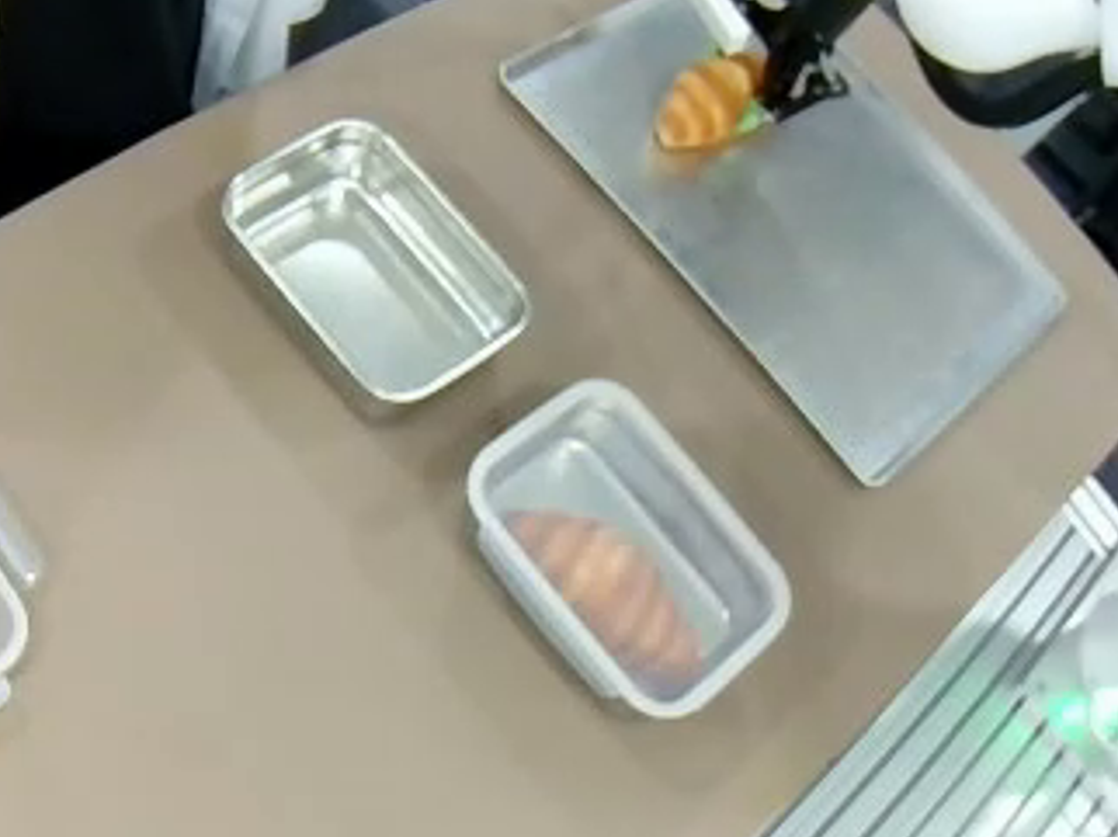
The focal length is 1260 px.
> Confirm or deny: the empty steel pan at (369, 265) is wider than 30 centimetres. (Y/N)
N
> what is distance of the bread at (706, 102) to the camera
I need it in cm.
The distance from the camera to the bread at (706, 102) is 86.7 centimetres.
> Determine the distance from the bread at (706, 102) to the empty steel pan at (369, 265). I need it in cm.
The bread at (706, 102) and the empty steel pan at (369, 265) sit about 29.2 centimetres from each other.
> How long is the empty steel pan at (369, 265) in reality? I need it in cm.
Measured along its longest side, the empty steel pan at (369, 265) is about 18.8 centimetres.
